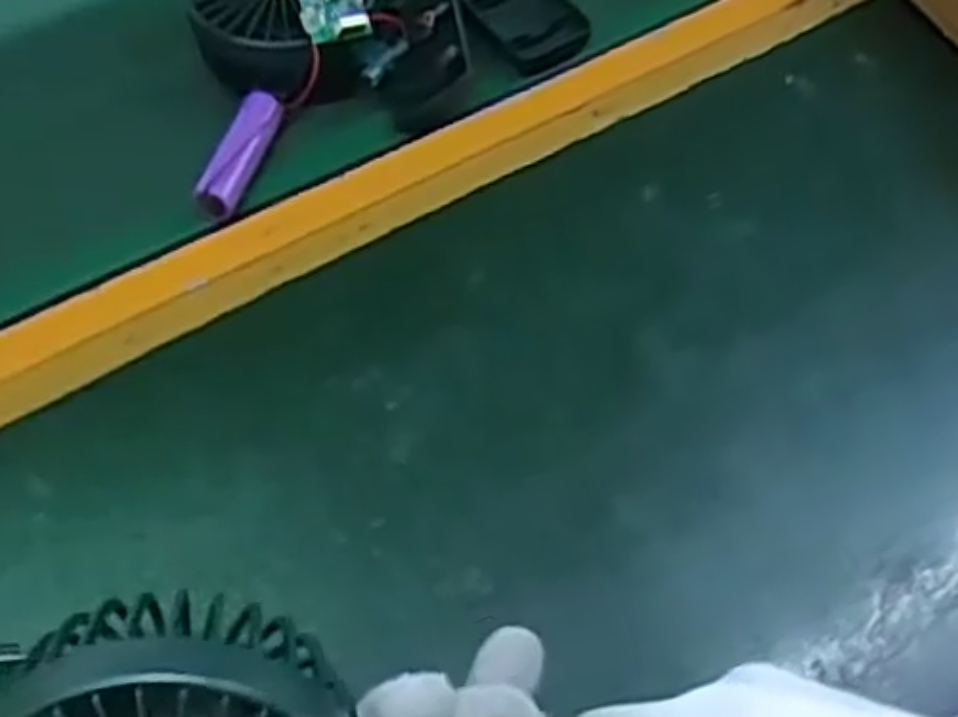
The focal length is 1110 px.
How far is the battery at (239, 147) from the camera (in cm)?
49.6
